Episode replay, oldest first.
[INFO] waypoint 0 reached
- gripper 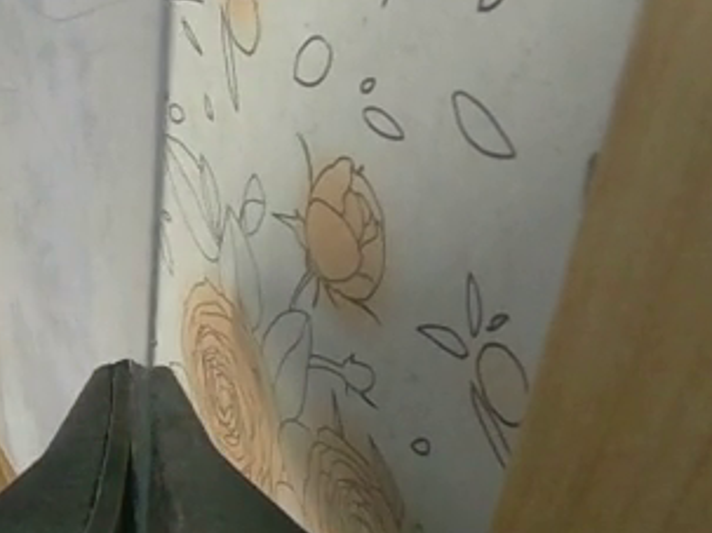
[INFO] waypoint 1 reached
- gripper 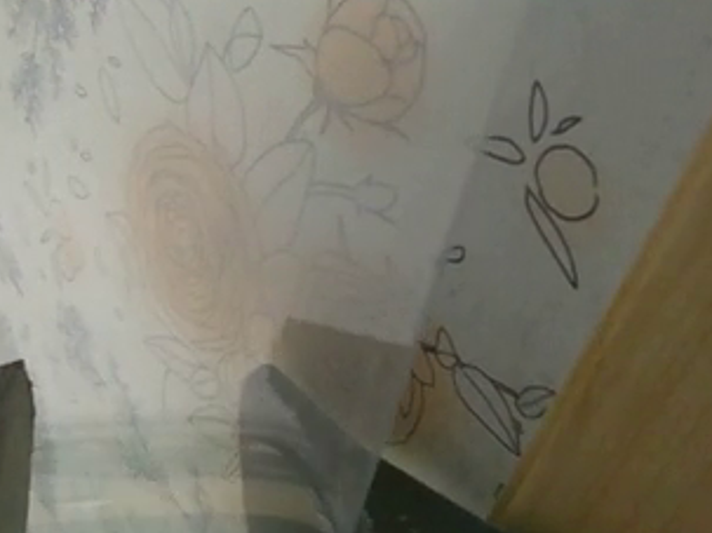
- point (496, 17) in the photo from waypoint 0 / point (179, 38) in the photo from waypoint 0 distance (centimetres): 7.6
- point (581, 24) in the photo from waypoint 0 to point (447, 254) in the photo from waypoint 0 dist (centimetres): 2.8
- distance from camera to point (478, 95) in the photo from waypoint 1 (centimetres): 11.1
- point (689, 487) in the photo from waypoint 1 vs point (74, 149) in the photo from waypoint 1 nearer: point (689, 487) in the photo from waypoint 1
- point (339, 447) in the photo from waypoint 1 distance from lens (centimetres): 14.8
